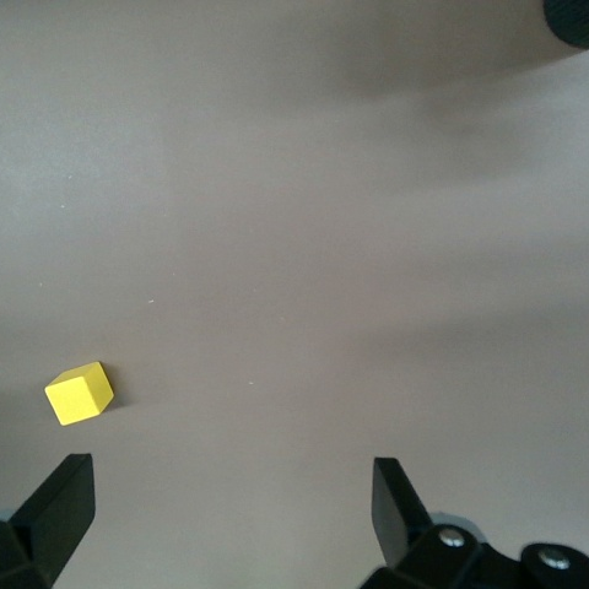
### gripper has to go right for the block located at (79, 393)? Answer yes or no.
No.

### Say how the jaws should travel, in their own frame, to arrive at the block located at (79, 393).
Left by 19.4 cm, then down by 8.7 cm, then forward by 34.9 cm.

